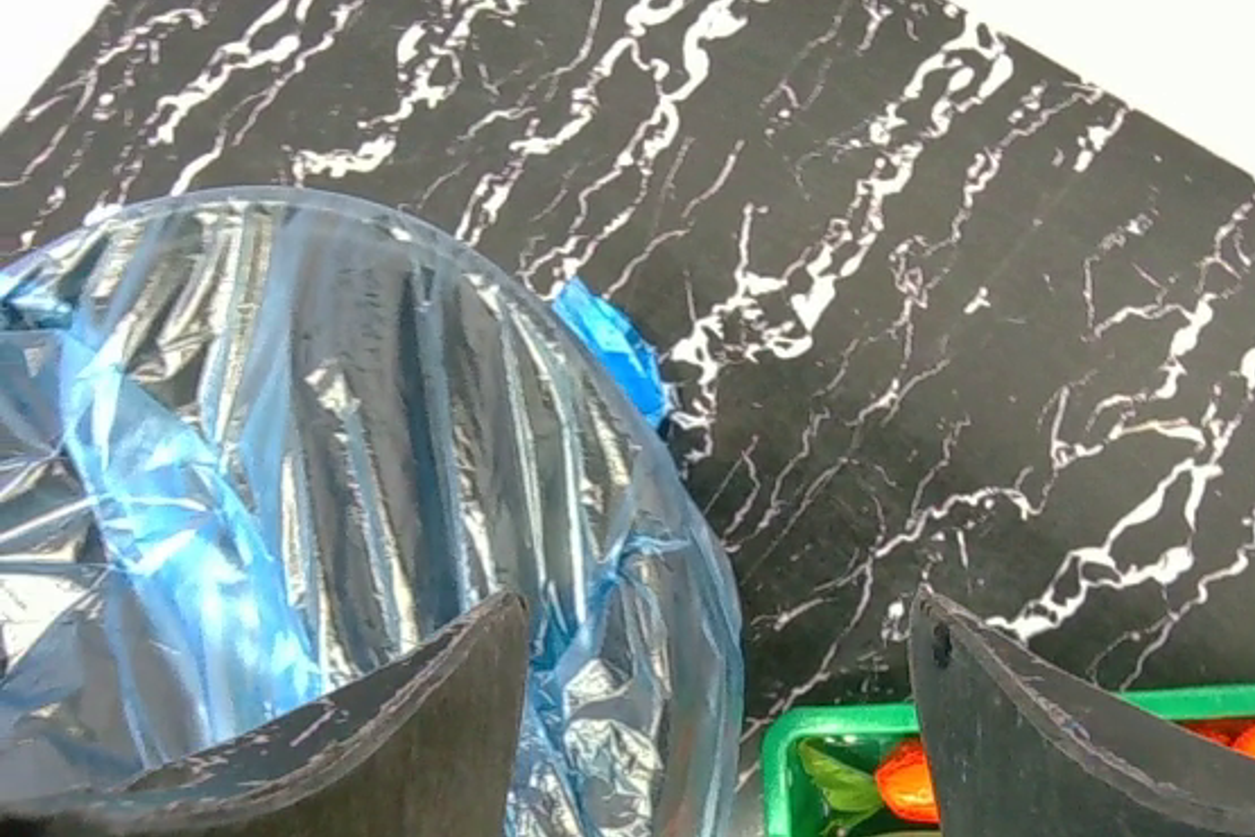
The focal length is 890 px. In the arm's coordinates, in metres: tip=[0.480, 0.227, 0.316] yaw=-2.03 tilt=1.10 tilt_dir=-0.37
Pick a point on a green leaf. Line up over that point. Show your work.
Green leaf: at (851, 792)
Going straight down, the gripper lands at: (834, 672)
Error right in the image ≈ 0.009 m
Error up in the image ≈ -0.054 m
Image right, in the arm's axes = (cos(yaw), sin(yaw)) = (cos(-2.03), sin(-2.03)) = (-0.443, -0.896)
Image up, in the arm's axes = (-sin(yaw), cos(yaw)) = (0.896, -0.443)
Move = error right × image right + error up × image up = 0.009 × (-0.443, -0.896) + (-0.054) × (0.896, -0.443) = (-0.052, 0.016) m
New position = tip + move = (0.480, 0.227) + (-0.052, 0.016) = (0.428, 0.243) m
Length of the move = √((-0.052)² + 0.016²) = 0.054 m
Lined up to begin with (within 0.02 m)? 0.054 ≥ 0.02, so no
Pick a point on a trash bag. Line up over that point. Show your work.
Trash bag: at (299, 430)
Going straight down, the gripper lands at: (834, 672)
Error right in the image ≈ -0.108 m
Error up in the image ≈ 0.049 m
Image right, in the arm's axes = (cos(yaw), sin(yaw)) = (cos(-2.03), sin(-2.03)) = (-0.443, -0.896)
Image up, in the arm's axes = (-sin(yaw), cos(yaw)) = (0.896, -0.443)
Move = error right × image right + error up × image up = -0.108 × (-0.443, -0.896) + 0.049 × (0.896, -0.443) = (0.092, 0.075) m
New position = tip + move = (0.480, 0.227) + (0.092, 0.075) = (0.572, 0.302) m
Length of the move = √(0.092² + 0.075²) = 0.119 m
Lined up to begin with (within 0.02 m)? 0.119 ≥ 0.02, so no
